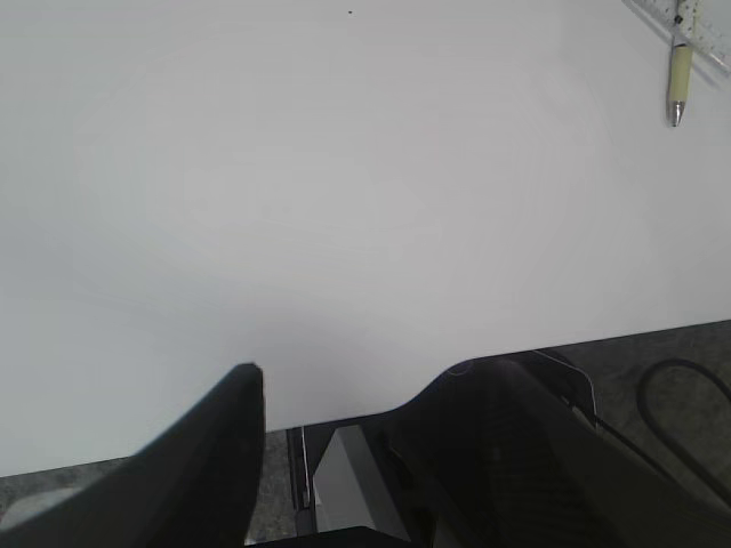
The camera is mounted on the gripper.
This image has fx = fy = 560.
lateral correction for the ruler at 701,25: 22.2 cm to the right
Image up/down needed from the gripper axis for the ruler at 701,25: up
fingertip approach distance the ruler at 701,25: 31.3 cm
